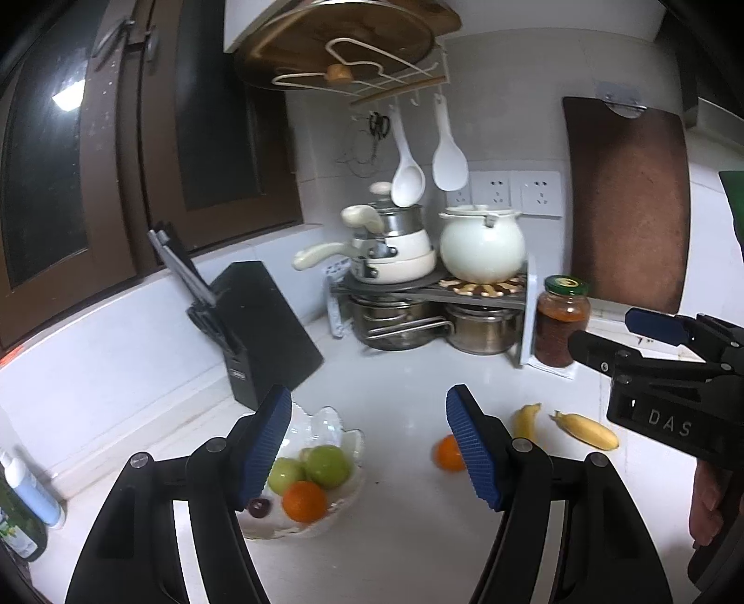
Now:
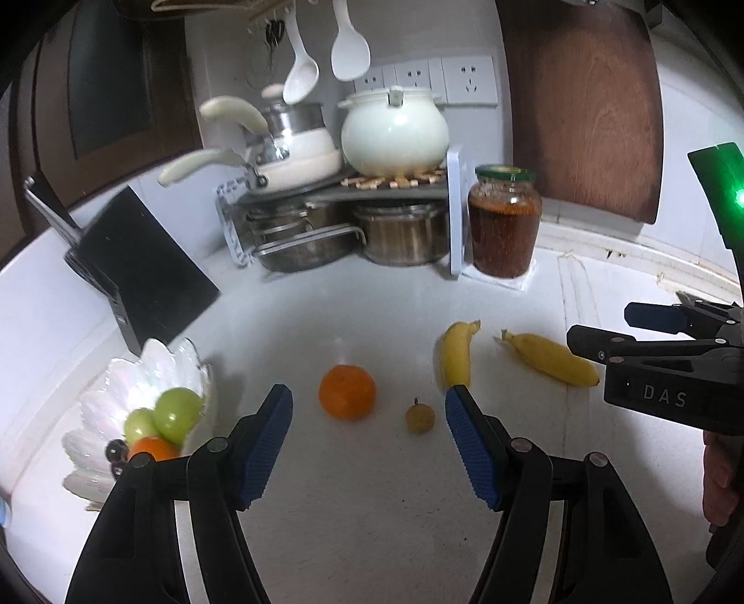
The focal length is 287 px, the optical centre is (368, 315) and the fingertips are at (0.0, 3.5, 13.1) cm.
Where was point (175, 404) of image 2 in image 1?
[328, 459]
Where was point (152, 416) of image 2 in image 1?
[302, 465]
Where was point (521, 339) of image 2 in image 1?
[569, 418]
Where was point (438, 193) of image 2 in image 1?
[517, 305]
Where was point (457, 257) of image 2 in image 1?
[525, 353]
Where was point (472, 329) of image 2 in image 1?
[535, 410]
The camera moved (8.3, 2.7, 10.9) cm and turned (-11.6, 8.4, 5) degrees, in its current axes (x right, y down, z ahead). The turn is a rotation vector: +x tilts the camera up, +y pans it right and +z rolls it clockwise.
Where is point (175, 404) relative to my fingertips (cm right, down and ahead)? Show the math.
Same point in image 1: (328, 459)
Lens distortion: too large to triangulate
Depth ≈ 18.6 cm
Right of the camera ≈ -15.7 cm
Down from the camera ≈ 7.2 cm
From the fingertips = (right, down, depth) - fingertips = (-15.7, 7.2, 18.6) - (0.0, 3.5, 13.1) = (-15.7, 3.7, 5.5) cm
Between the fingers? no
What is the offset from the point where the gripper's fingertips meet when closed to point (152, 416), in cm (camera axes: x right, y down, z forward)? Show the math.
Same point in image 1: (302, 465)
Lens distortion: too large to triangulate
Depth ≈ 19.0 cm
Right of the camera ≈ -19.3 cm
Down from the camera ≈ 9.0 cm
From the fingertips = (right, down, depth) - fingertips = (-19.3, 9.0, 19.0) - (0.0, 3.5, 13.1) = (-19.3, 5.5, 5.9) cm
Between the fingers? no
